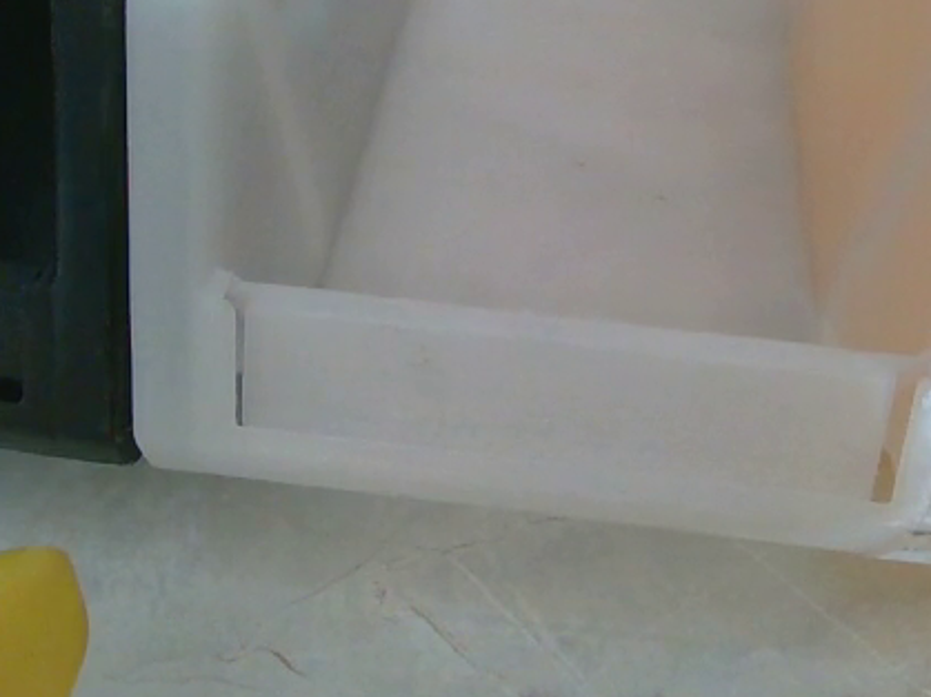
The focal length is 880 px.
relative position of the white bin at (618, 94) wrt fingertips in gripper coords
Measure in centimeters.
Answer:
2.6 right / 1.6 up / 14.3 forward
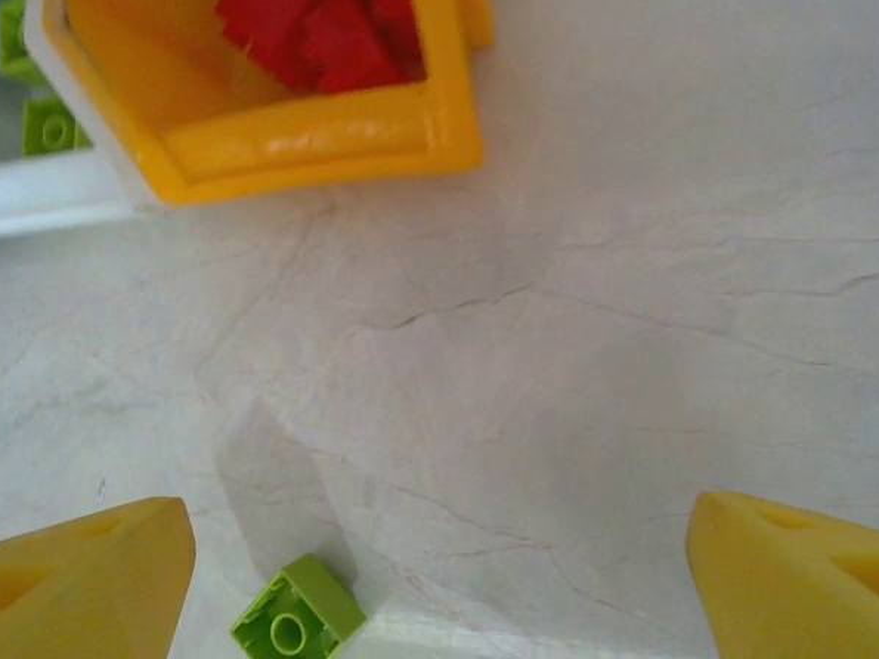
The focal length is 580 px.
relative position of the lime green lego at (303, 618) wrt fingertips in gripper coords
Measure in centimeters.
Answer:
4.3 left / 10.5 down / 5.8 forward
